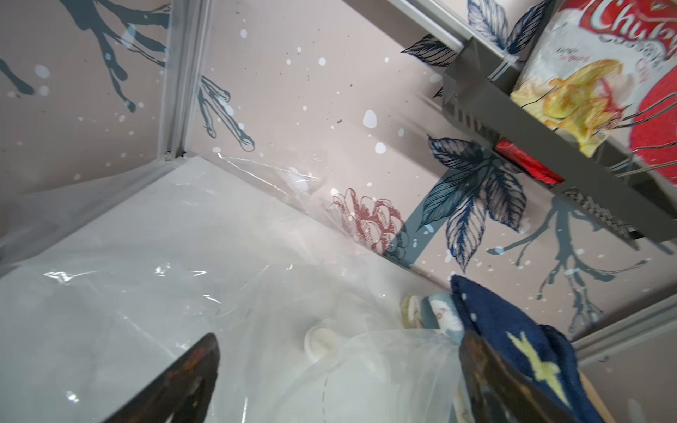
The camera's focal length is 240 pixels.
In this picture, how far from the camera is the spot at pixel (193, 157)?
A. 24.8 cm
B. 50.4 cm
B

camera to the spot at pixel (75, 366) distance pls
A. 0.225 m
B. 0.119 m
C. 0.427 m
A

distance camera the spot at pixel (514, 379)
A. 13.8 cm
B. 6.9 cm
B

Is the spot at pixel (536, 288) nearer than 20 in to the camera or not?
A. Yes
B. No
B

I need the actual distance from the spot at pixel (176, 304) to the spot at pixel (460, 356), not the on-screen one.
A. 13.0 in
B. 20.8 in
A

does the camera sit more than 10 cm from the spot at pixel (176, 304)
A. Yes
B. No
A

